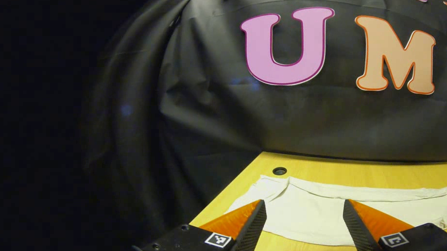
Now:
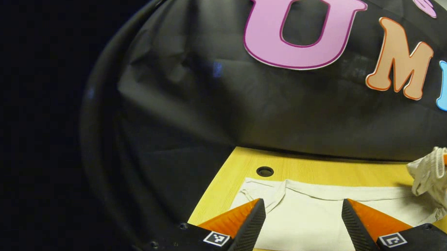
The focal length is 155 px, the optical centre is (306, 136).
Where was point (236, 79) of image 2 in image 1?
[250, 98]
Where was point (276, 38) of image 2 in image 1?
[269, 61]
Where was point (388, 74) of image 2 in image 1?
[382, 72]
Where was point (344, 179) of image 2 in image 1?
[350, 179]
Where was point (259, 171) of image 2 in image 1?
[275, 171]
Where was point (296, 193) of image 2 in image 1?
[298, 190]
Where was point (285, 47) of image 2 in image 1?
[278, 68]
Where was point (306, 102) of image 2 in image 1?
[308, 110]
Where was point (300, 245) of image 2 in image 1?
[283, 231]
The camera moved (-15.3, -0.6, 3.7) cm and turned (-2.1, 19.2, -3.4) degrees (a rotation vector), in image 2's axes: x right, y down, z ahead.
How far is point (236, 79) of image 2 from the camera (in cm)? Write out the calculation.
Match in image 1: (250, 98)
Lens distortion: too large to triangulate
Estimated depth ~ 38.1 cm
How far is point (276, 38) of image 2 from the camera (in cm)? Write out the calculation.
Match in image 1: (269, 61)
Lens distortion: too large to triangulate
Estimated depth ~ 32.2 cm
